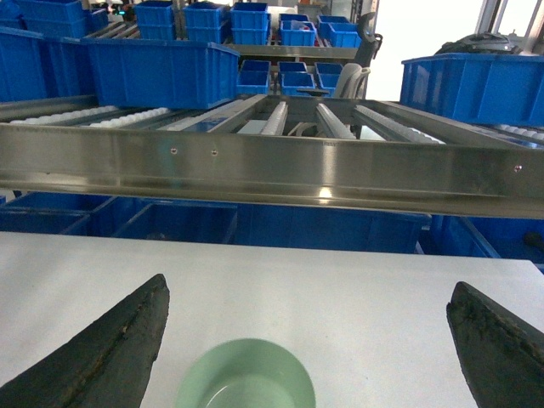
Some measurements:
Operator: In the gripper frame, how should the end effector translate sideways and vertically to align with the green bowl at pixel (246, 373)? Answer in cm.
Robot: left 4.3cm, down 24.5cm
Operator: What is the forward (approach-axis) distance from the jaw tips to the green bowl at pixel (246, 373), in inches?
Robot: approx. 5.4in
